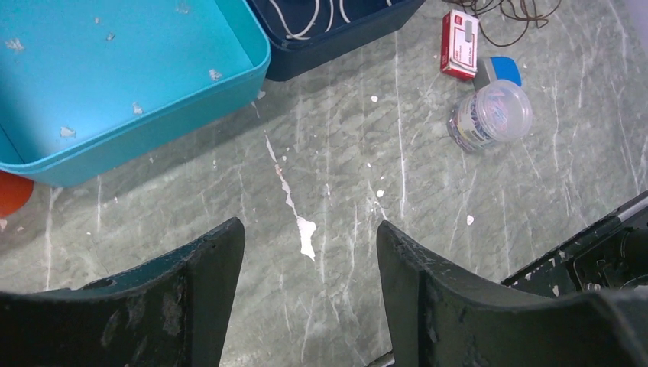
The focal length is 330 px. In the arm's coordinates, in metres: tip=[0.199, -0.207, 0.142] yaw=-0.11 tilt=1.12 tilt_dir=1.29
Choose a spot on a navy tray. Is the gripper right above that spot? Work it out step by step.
Navy tray: pixel (377, 18)
Spot straight below the gripper: (261, 237)
Offset right in the picture ~ 0.079 m
Offset up in the picture ~ 0.185 m
Picture right, in the arm's axes = (cos(yaw), sin(yaw)) = (cos(-0.11), sin(-0.11)) = (0.994, -0.110)
Picture up, in the arm's axes = (-sin(yaw), cos(yaw)) = (0.110, 0.994)
Move = offset right * picture right + offset up * picture up = 0.079 * (0.994, -0.110) + 0.185 * (0.110, 0.994) = (0.099, 0.175) m
Goal = tip + move = (0.199, -0.207) + (0.099, 0.175) = (0.298, -0.032) m
Distance to move = sqrt(0.099**2 + 0.175**2) = 0.201 m
Lined up (within 0.02 m)? 0.201 >= 0.02, so no
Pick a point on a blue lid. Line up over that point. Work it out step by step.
Blue lid: pixel (507, 72)
Spot straight below the gripper: (261, 237)
Offset right in the picture ~ 0.257 m
Offset up in the picture ~ 0.188 m
Picture right, in the arm's axes = (cos(yaw), sin(yaw)) = (cos(-0.11), sin(-0.11)) = (0.994, -0.110)
Picture up, in the arm's axes = (-sin(yaw), cos(yaw)) = (0.110, 0.994)
Move = offset right * picture right + offset up * picture up = 0.257 * (0.994, -0.110) + 0.188 * (0.110, 0.994) = (0.276, 0.159) m
Goal = tip + move = (0.199, -0.207) + (0.276, 0.159) = (0.475, -0.048) m
Distance to move = sqrt(0.276**2 + 0.159**2) = 0.319 m
Lined up already (within 0.02 m)? 0.319 >= 0.02, so no
